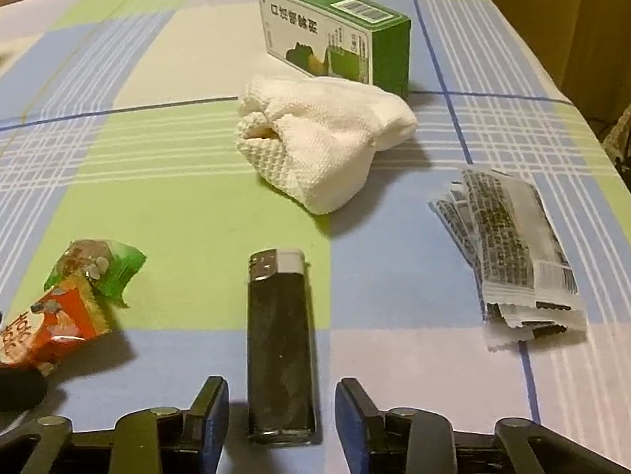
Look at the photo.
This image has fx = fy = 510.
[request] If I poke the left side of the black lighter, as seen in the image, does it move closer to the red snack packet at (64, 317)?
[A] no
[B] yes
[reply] [A]
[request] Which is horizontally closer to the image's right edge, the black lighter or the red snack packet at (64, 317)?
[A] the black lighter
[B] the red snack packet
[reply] [A]
